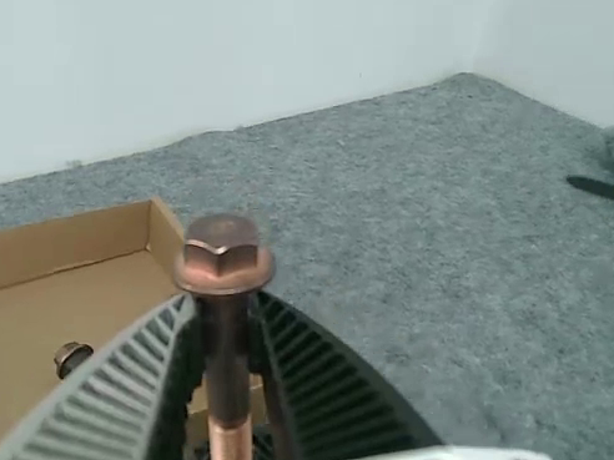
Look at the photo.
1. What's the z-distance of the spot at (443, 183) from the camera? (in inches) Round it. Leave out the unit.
18
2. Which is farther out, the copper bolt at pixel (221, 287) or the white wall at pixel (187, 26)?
white wall
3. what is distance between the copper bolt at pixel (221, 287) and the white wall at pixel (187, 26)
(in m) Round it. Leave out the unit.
0.39
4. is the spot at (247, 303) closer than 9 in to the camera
Yes.
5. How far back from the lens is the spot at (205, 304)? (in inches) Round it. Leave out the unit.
4
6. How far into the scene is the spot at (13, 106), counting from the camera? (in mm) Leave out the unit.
385
